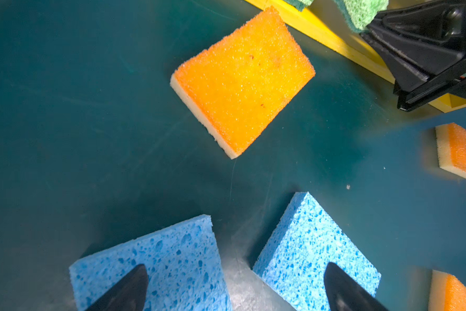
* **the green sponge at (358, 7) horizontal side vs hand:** Right
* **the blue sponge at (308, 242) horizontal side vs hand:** Right
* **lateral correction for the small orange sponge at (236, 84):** 0.2 centimetres right
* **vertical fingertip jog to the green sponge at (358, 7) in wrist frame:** 13.5 centimetres up
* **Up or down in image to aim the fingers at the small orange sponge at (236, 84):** Up
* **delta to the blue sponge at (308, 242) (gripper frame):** 6.2 centimetres right; 3.1 centimetres down; 4.3 centimetres forward
